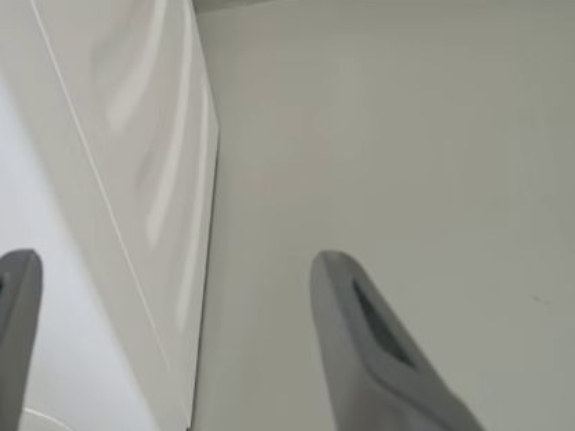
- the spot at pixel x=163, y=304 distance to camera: 48 centimeters
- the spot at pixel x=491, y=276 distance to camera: 63 centimeters
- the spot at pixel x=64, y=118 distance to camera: 31 centimeters
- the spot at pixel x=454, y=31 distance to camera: 94 centimeters
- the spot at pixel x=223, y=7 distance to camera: 109 centimeters
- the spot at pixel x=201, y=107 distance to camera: 72 centimeters
